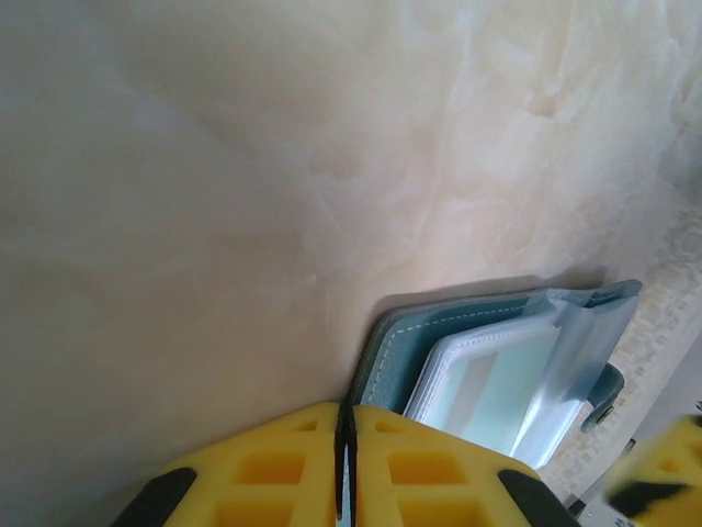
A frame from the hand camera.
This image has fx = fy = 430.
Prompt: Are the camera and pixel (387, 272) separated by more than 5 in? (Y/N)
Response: N

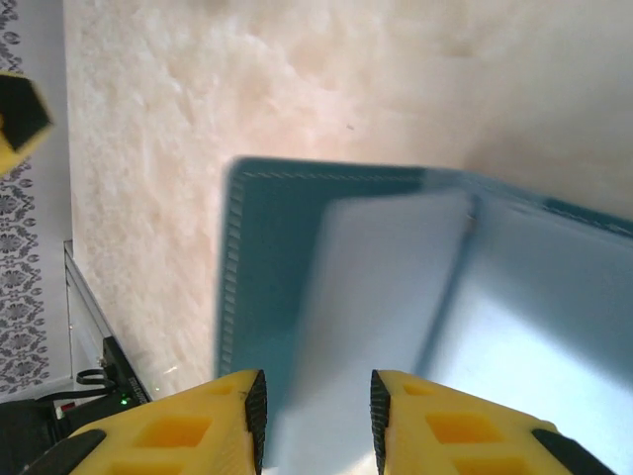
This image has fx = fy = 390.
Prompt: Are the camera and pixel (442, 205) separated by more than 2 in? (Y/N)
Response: Y

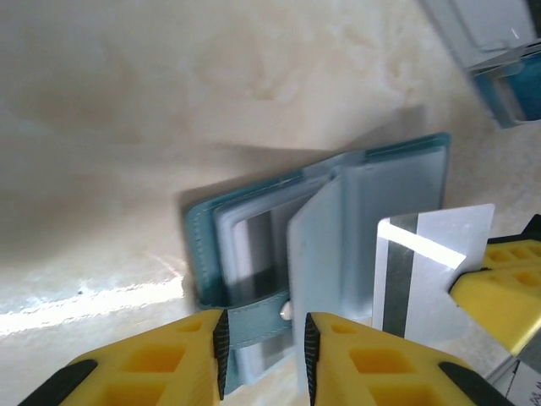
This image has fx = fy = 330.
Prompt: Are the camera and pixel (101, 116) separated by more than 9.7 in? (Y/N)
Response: N

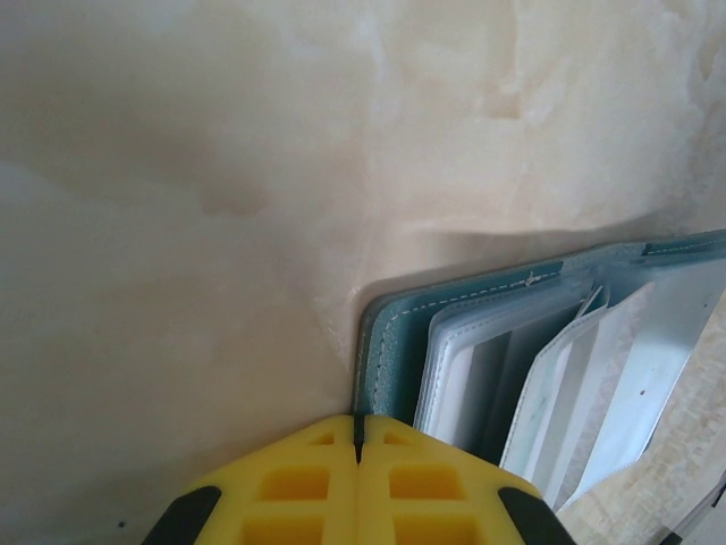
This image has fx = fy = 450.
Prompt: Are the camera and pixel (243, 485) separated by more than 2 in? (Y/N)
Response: Y

